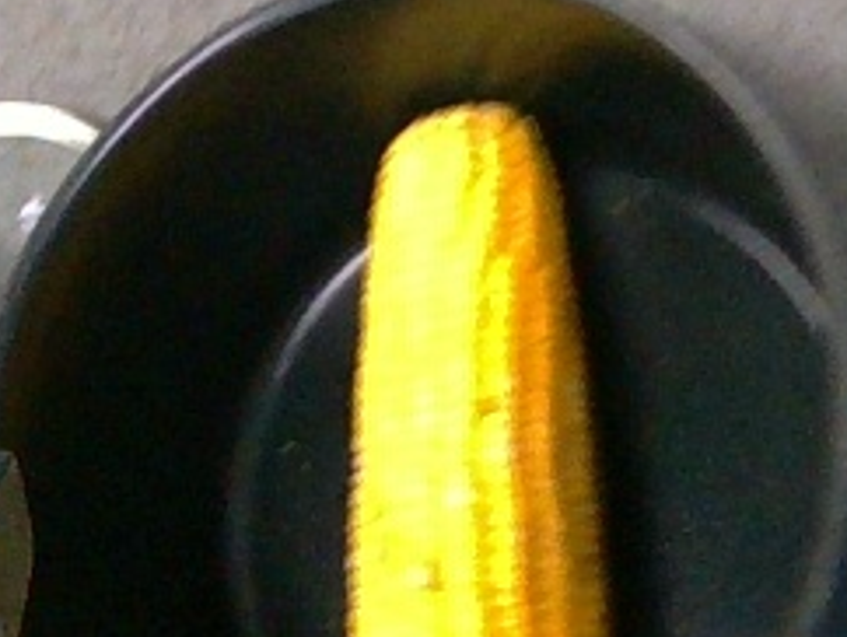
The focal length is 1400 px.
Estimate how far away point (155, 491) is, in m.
0.31
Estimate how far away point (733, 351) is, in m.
0.30
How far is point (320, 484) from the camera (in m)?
0.33
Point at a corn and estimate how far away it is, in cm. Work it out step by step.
Position in the image: (474, 481)
Edge pixels: (348, 497), (600, 497)
Apparent size = 600 − 348 = 252 px
Real size ≈ 5.0 cm
Distance from the camera = focal length × real size / apparent size = 1400 × 5.0 / 252 = 27.8 cm
